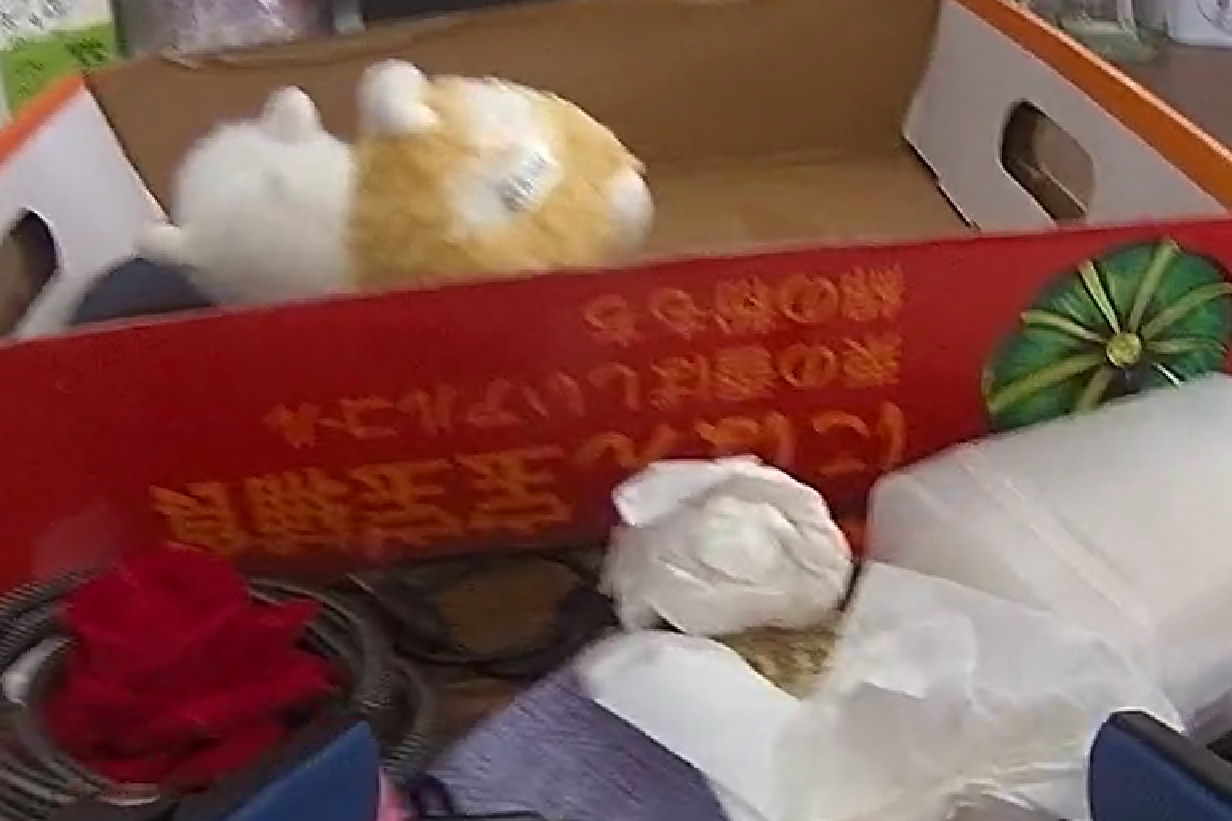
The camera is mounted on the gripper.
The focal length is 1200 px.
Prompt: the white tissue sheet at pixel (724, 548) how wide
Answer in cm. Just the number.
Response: 3.0

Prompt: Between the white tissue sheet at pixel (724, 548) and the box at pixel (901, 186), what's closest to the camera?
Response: white tissue sheet

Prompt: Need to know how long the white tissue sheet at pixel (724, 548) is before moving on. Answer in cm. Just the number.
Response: 4.3

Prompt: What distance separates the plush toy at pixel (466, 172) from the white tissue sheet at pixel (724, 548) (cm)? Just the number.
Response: 8.2

